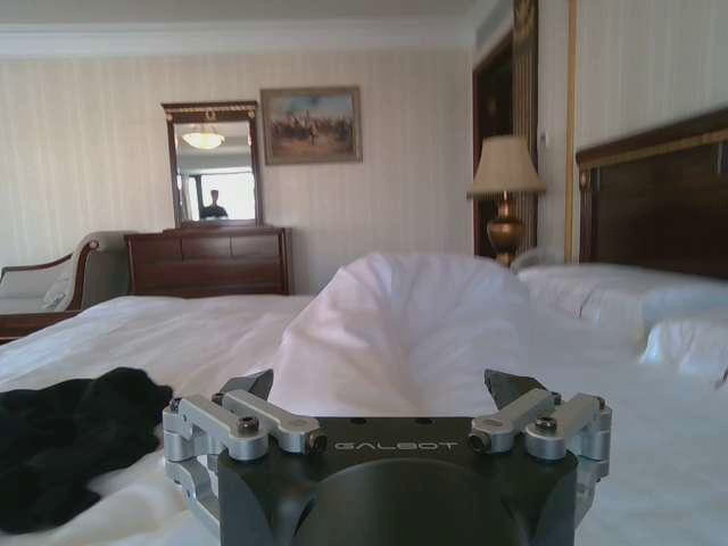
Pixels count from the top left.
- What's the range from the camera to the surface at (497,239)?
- The surface at (497,239) has a depth from the camera of 2.54 m.
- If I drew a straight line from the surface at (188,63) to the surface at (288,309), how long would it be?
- Taking depth into account, the surface at (188,63) and the surface at (288,309) are 2.98 m apart.
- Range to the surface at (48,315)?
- The distance from the camera to the surface at (48,315) is 1.78 m.
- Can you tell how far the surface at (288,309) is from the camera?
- The z-distance from the camera to the surface at (288,309) is 1.47 m.
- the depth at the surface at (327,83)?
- The z-distance from the camera to the surface at (327,83) is 3.62 m.
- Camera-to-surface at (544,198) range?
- The depth of the surface at (544,198) is 2.53 m.
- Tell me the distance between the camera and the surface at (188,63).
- Along the camera's viewing axis, the surface at (188,63) is 3.54 m out.
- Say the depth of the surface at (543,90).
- The distance between the lens and the surface at (543,90) is 2.50 m.
